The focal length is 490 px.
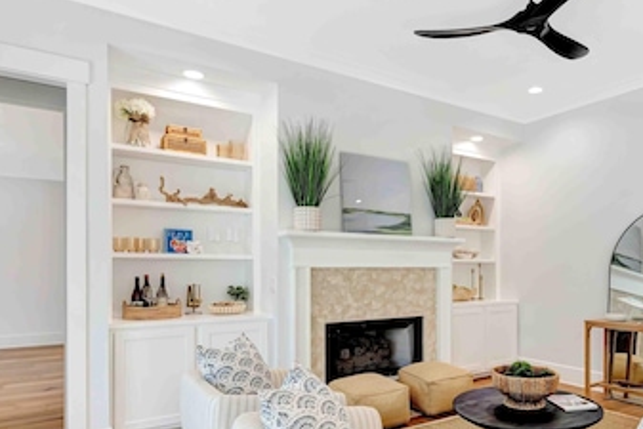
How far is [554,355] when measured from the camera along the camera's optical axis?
15.5 feet

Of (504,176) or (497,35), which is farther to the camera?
(504,176)

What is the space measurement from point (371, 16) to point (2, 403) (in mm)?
4494

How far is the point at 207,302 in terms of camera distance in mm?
4337

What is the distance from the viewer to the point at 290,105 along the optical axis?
14.0ft

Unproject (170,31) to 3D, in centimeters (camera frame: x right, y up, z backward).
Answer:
(-95, 120, -388)

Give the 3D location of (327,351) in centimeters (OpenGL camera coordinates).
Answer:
(7, -119, -419)

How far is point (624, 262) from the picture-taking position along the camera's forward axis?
4145 millimetres

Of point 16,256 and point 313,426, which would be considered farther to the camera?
point 16,256

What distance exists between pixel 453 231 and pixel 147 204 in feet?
8.72

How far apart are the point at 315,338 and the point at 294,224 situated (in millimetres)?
959

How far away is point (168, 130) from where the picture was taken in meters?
4.21

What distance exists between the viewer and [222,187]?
4.52 m

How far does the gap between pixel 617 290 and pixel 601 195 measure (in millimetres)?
957

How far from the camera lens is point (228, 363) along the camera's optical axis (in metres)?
2.40

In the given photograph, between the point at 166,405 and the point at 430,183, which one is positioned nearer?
the point at 166,405

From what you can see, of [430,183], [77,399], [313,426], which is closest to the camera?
[313,426]

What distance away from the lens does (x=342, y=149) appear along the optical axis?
4.50m

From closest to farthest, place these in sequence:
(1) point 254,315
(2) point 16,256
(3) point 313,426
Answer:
(3) point 313,426 → (1) point 254,315 → (2) point 16,256

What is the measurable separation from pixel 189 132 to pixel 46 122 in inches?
118

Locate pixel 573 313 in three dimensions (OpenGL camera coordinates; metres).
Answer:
(2.58, -1.01, -4.58)

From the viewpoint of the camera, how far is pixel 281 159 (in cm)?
420

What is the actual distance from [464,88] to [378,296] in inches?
84.5
